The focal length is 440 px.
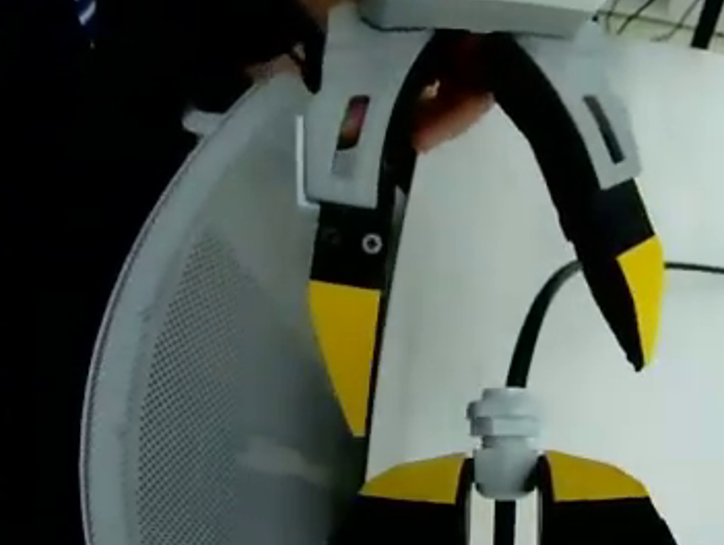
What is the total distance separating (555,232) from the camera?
341mm

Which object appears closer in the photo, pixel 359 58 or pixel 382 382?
pixel 359 58

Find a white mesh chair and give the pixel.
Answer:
(203, 393)

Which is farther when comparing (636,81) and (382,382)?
(636,81)

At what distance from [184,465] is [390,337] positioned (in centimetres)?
18.5

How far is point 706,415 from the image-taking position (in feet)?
0.79

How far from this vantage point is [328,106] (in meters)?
0.12

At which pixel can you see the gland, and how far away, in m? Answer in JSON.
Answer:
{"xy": [504, 444], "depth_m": 0.107}

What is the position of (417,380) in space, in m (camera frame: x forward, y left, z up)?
(0.320, -0.039, -0.081)

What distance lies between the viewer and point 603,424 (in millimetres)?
267

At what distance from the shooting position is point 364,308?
4.94 inches

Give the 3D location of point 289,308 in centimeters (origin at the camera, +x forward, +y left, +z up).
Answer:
(32.1, 5.4, -2.7)

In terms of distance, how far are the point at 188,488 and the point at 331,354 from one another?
0.20 m

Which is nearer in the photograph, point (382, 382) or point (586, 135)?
point (586, 135)

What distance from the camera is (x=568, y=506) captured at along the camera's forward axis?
7.5 cm

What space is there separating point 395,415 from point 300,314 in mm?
102

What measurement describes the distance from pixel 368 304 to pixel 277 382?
0.696ft

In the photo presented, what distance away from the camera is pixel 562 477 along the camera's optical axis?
8.7cm

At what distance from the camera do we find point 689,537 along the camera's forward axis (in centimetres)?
20.7
